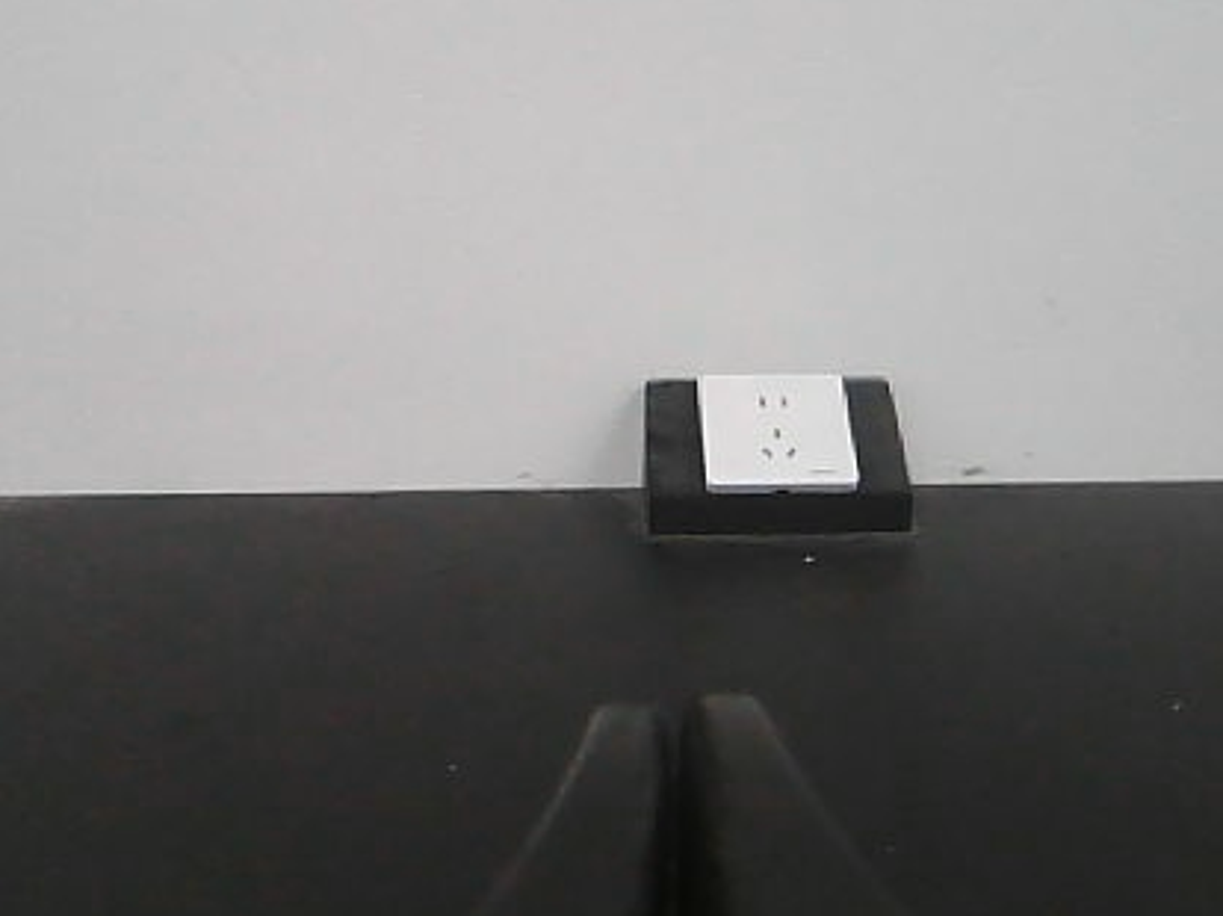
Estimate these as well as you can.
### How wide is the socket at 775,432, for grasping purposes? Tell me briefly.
Somewhere near 8.6 centimeters.

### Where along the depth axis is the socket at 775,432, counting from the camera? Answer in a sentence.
The socket at 775,432 sits about 82.6 centimeters away.

